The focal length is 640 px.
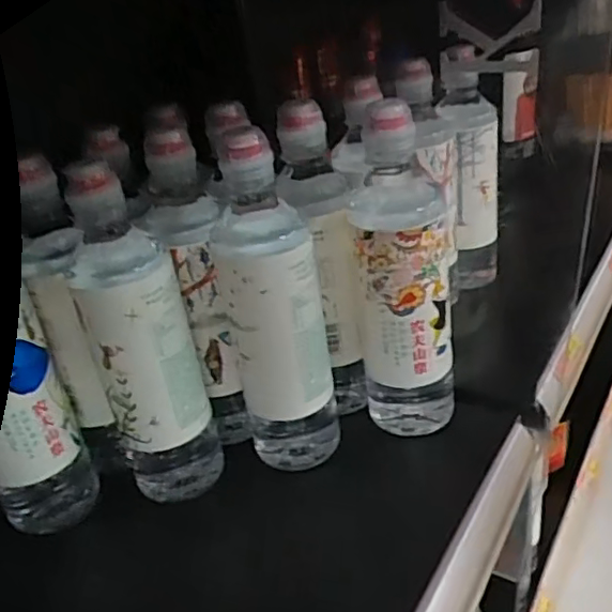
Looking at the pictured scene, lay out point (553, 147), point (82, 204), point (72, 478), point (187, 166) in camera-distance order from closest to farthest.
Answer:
point (82, 204)
point (187, 166)
point (72, 478)
point (553, 147)

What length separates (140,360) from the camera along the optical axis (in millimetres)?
385

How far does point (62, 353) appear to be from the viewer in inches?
16.57

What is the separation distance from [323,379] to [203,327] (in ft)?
0.29

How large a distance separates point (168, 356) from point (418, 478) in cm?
20.1

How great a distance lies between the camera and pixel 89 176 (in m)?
0.35

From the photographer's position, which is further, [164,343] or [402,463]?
[402,463]

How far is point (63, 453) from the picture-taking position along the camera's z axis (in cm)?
41.4

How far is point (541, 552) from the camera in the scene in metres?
0.68

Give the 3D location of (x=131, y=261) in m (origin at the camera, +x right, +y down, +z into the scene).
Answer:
(-0.102, -0.026, 0.376)

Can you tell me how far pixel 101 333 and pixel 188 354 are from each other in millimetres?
57

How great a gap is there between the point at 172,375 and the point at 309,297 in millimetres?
97

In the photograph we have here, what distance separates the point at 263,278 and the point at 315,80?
25.8cm

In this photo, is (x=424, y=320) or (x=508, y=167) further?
(x=508, y=167)

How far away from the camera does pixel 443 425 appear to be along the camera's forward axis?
1.518 feet

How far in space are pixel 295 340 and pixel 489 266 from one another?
0.34 m

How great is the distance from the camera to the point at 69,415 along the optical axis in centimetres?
41.9

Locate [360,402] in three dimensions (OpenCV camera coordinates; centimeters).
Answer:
(4.2, 7.5, 49.8)

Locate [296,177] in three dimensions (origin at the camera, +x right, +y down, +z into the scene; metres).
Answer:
(-0.006, -0.091, 0.452)

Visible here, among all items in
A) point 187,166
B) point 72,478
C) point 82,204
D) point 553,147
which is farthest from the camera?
point 553,147

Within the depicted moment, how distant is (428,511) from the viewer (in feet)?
1.52

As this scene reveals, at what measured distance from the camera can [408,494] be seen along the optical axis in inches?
18.31

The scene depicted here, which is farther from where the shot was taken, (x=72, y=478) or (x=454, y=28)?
(x=72, y=478)
